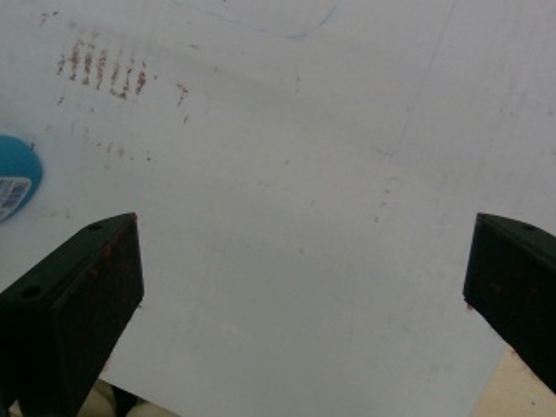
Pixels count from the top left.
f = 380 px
Input: How far into the scene is pixel 336,336, counting from the camera, in inches?
Output: I'd say 12.2 in.
Input: Can you estimate how far pixel 304,195 is from pixel 200,390, in inches?
Output: Best guess: 7.7 in.
Input: Tell me how far into the scene the stained white sheet seen at 291,216 sits, measured from the camera. Measure in inches.
Output: Approximately 11.9 in.
